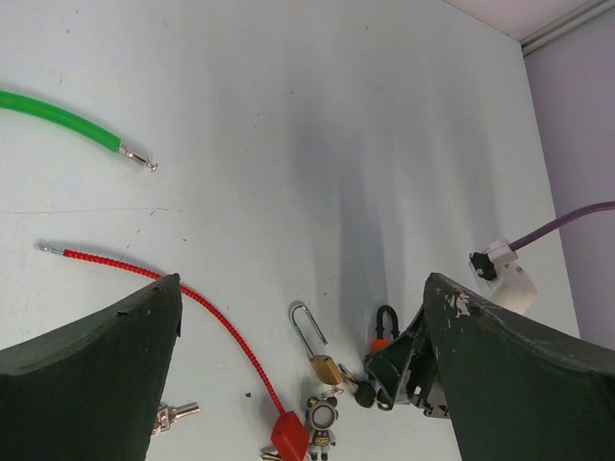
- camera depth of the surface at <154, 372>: 121 millimetres
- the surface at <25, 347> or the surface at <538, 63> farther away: the surface at <538, 63>
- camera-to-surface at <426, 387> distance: 359 millimetres
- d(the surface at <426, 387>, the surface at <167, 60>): 378 millimetres
